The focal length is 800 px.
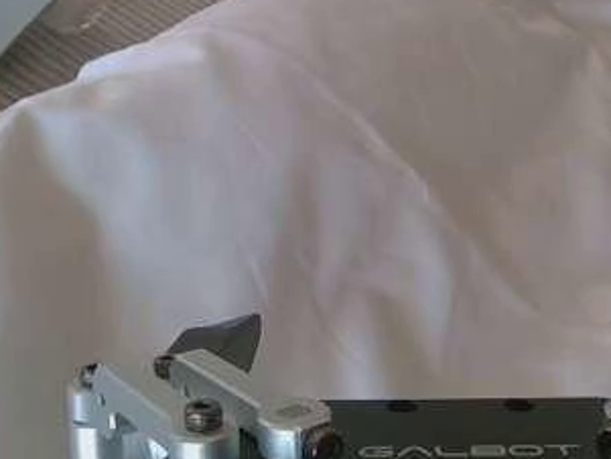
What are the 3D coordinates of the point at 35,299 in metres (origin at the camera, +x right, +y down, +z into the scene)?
(-0.073, 0.018, 0.233)

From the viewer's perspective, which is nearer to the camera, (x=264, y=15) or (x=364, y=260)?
(x=364, y=260)

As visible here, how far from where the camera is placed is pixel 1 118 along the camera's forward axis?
0.28 metres

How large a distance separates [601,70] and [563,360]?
0.24m

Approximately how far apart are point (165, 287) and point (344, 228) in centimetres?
7.1

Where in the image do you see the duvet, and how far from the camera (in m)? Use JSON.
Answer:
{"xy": [522, 114], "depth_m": 0.391}

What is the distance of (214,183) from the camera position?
0.28 meters

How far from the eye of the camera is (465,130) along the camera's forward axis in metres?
0.36

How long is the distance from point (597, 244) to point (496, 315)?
78mm

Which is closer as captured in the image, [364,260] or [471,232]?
[364,260]

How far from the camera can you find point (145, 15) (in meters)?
0.67

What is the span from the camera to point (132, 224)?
26.0cm

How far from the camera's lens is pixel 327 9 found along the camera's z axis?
1.187 feet

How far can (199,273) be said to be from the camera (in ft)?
0.86

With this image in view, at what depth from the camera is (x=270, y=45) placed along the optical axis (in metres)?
0.32

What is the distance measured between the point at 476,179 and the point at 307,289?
10.6 centimetres

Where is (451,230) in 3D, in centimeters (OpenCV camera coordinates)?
(5.9, 0.0, 31.8)

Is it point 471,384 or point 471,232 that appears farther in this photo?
point 471,232
